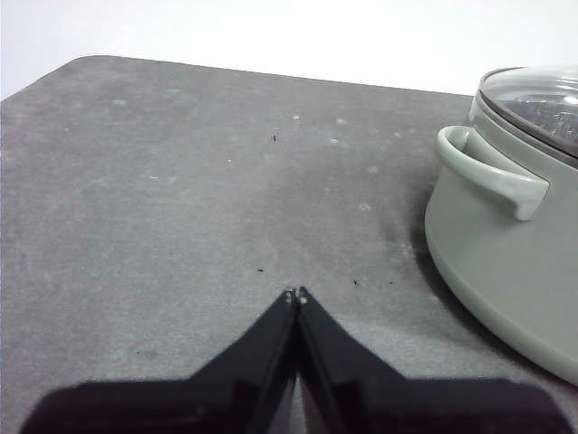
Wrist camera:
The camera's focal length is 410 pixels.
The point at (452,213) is 7 centimetres above the work surface.
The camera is 21 centimetres above the work surface.
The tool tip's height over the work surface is 12 centimetres.
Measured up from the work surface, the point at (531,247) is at 8 centimetres.
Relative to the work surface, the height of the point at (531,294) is 6 centimetres.
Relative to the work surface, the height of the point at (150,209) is 0 centimetres.
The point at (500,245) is 7 centimetres above the work surface.
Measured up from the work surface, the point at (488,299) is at 4 centimetres.
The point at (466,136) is 12 centimetres above the work surface.
